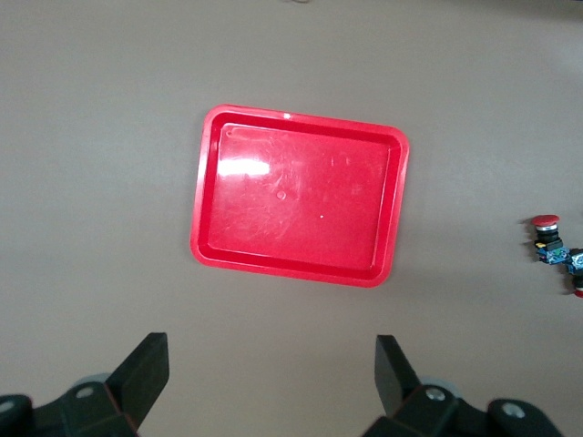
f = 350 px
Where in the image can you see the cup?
I don't see any cup in this image.
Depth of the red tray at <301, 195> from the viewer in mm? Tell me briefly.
598 millimetres, roughly.
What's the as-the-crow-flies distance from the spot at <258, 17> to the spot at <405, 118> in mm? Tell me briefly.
295 millimetres or so.
